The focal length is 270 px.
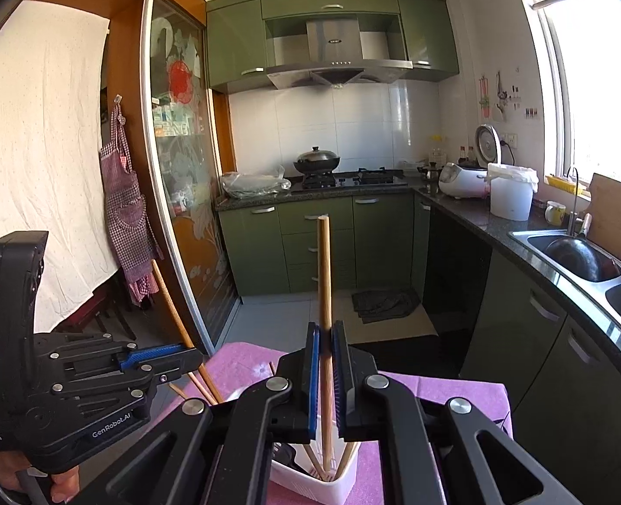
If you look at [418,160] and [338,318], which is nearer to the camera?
[338,318]

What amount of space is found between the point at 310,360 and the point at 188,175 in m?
1.522

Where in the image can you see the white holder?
(323, 480)

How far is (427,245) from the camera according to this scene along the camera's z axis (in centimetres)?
144.6

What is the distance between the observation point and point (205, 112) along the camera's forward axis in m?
1.543

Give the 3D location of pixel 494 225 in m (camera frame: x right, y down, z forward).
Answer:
(0.696, -0.113, 0.837)

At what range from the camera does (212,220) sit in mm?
1655

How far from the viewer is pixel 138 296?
119.6 centimetres

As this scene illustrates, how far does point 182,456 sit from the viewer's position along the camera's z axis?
4.7cm

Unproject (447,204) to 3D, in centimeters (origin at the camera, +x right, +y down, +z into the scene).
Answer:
(65.7, -23.8, 115.1)

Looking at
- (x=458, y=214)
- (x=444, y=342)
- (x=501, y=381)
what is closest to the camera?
(x=501, y=381)

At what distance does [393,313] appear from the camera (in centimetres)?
169.2

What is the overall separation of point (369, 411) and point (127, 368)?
154mm

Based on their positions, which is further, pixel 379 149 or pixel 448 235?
pixel 379 149

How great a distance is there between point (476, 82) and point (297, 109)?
1360 millimetres

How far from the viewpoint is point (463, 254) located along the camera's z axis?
1003 mm

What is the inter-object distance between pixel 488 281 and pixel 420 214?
79.4cm

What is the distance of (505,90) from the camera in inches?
40.56
